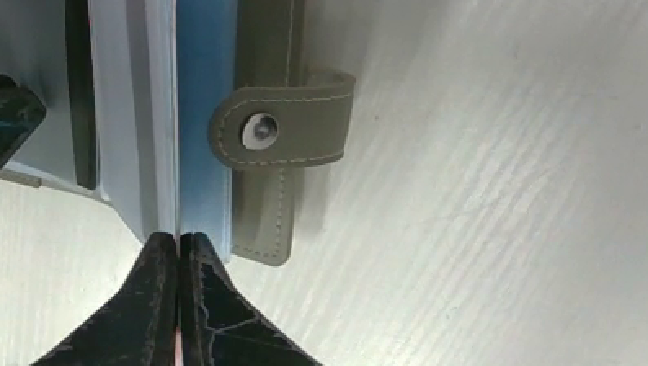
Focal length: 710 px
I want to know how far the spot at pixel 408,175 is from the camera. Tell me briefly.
About 20.9 cm from the camera.

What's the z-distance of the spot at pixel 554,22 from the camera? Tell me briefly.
About 18.1 cm from the camera.

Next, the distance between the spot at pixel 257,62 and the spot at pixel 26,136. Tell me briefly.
Roughly 7.9 cm in a straight line.

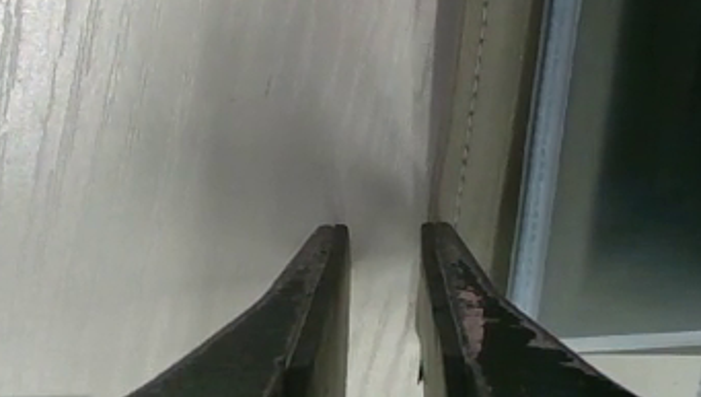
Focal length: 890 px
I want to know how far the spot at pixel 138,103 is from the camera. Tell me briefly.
About 14.0 cm from the camera.

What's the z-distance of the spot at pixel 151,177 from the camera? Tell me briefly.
About 14.5 cm from the camera.

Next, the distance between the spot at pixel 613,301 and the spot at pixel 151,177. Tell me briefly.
Roughly 8.5 cm in a straight line.

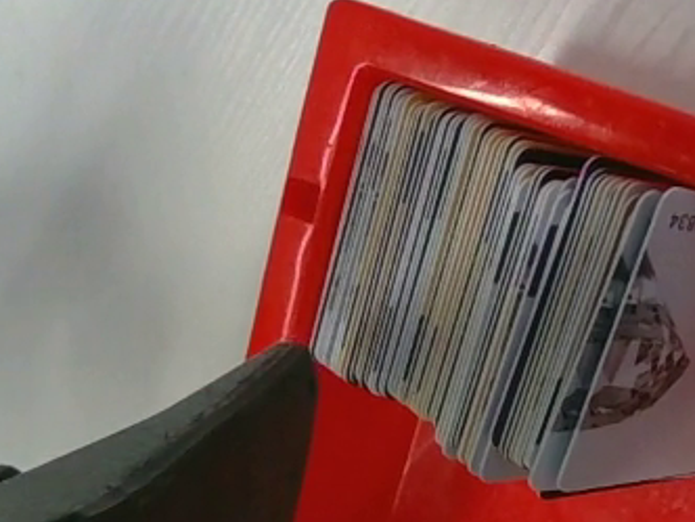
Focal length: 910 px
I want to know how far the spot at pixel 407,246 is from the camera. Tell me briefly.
About 15.8 cm from the camera.

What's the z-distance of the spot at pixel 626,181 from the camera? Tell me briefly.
About 13.9 cm from the camera.

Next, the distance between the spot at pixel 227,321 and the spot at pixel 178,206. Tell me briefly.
Roughly 3.6 cm in a straight line.

